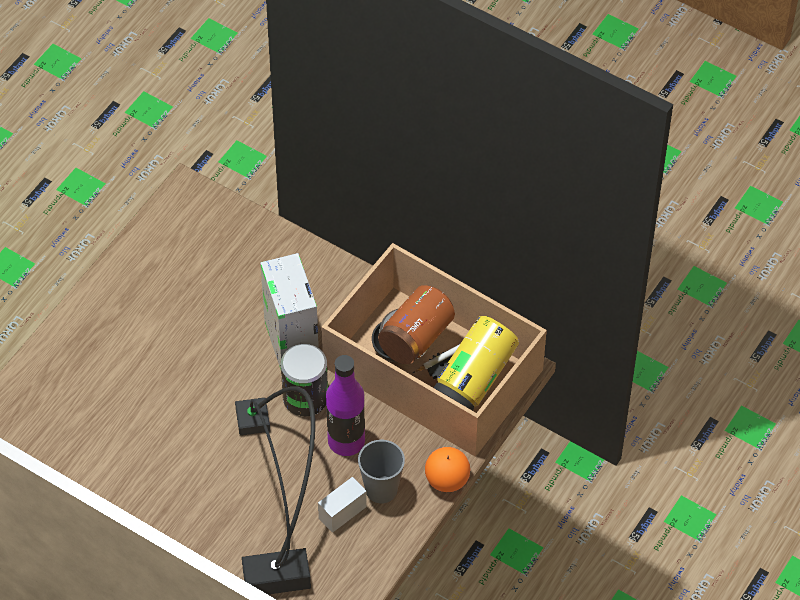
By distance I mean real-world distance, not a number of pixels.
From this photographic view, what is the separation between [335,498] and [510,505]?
0.961 metres

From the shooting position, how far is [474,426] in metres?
4.121

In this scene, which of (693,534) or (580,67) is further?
(693,534)

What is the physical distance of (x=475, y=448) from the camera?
13.692 ft

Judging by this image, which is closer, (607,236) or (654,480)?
(607,236)

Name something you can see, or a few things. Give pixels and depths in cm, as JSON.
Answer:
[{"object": "box", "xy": [288, 304], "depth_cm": 414.7}, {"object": "bottle", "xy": [345, 410], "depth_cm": 407.9}]

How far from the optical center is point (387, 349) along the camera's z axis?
4.184m

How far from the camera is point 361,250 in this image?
4.995 meters

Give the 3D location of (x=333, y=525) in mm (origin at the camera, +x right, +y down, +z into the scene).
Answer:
(-104, 354, 4100)

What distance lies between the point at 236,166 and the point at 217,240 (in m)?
1.031

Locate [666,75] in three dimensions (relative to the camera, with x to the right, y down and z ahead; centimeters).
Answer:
(56.9, -48.0, 558.4)

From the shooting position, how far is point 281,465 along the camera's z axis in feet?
13.727

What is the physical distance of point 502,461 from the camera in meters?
5.051

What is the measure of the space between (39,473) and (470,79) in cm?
104.6

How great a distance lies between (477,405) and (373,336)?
23.6 cm

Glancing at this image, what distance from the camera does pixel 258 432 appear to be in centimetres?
421.3

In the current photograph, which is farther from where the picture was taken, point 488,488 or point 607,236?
point 488,488

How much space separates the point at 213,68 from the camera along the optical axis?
18.339ft
